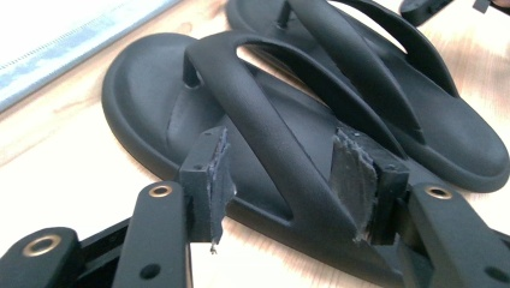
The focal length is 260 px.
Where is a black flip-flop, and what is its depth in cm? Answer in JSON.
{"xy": [179, 83], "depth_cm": 19.4}
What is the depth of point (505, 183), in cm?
21.6
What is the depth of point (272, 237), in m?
0.156
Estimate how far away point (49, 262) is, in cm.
5.2
